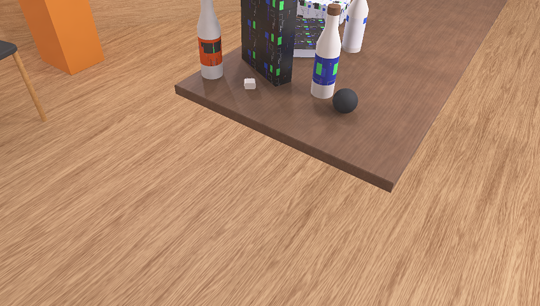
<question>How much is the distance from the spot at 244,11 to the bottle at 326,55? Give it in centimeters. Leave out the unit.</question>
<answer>28</answer>
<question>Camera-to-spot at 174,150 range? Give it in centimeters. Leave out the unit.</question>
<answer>205</answer>
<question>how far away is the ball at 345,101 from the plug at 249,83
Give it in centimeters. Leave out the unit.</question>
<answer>26</answer>
